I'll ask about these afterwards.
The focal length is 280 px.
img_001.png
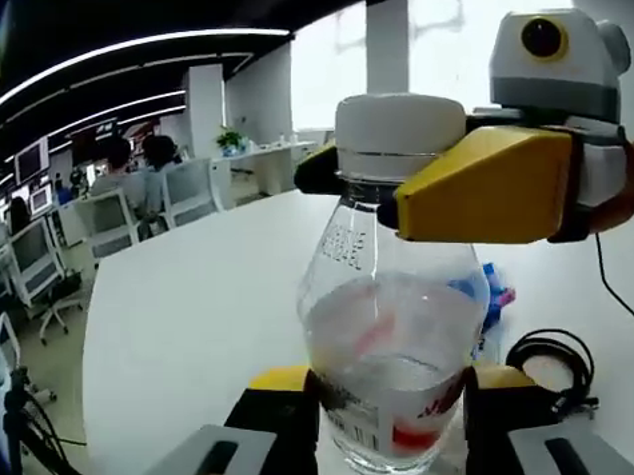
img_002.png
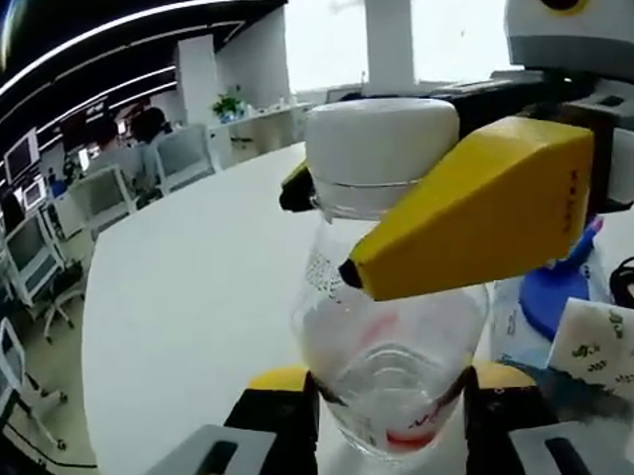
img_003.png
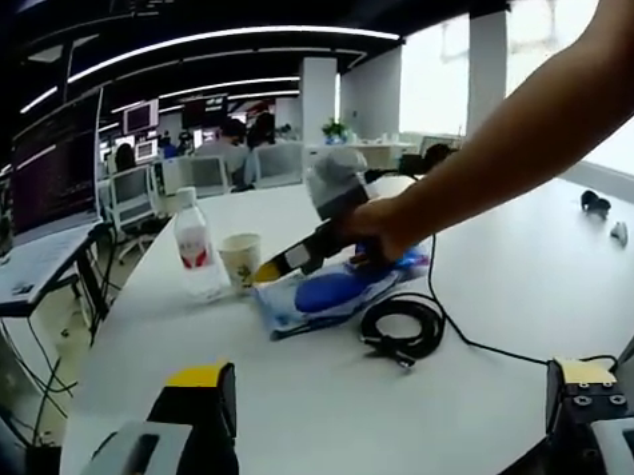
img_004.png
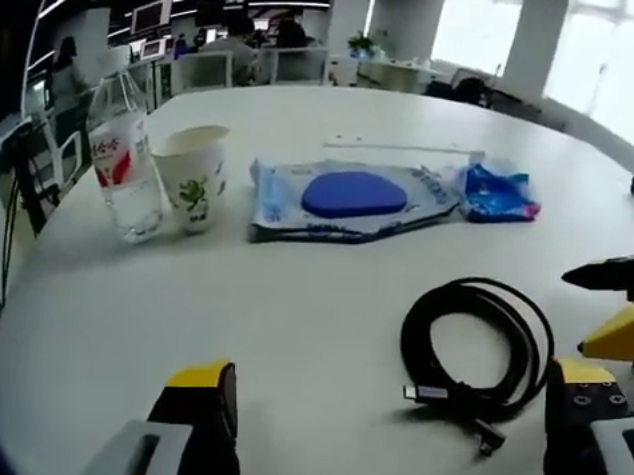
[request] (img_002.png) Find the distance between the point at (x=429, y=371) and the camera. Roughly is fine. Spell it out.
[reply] seven centimetres
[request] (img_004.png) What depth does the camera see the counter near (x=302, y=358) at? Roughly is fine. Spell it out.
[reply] sixteen centimetres
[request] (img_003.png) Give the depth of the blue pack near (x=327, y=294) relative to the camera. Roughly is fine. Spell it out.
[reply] forty-one centimetres
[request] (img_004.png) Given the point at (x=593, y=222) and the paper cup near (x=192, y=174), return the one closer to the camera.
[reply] the paper cup near (x=192, y=174)
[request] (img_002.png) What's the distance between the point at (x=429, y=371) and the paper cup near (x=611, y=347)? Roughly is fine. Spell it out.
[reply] thirteen centimetres
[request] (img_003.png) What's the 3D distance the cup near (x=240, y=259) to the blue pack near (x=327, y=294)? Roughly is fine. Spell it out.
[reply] fourteen centimetres
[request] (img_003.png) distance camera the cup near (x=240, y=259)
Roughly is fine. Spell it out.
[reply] forty-two centimetres
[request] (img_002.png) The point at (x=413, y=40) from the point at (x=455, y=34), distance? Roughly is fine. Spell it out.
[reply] forty-eight centimetres
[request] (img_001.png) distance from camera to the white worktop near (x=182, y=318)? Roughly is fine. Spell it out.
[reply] forty-two centimetres
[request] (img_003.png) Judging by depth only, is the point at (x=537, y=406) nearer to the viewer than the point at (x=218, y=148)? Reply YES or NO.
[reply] YES
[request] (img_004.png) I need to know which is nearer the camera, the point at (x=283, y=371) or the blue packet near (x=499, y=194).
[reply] the point at (x=283, y=371)
